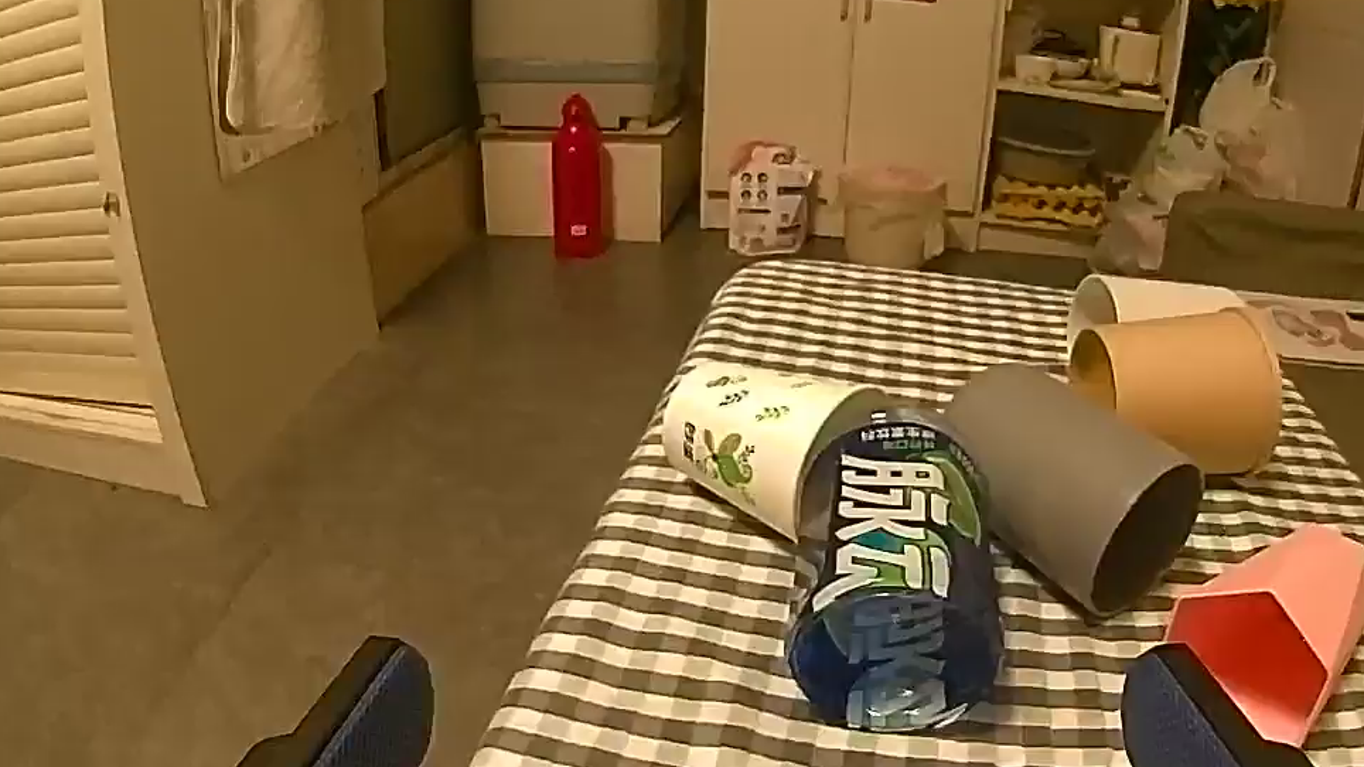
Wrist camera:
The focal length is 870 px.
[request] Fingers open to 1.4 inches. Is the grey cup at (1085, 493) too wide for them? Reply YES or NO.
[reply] YES.
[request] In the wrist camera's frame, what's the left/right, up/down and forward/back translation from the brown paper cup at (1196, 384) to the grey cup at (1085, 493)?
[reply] Left by 3.2 inches, then down by 1.7 inches, then back by 2.7 inches.
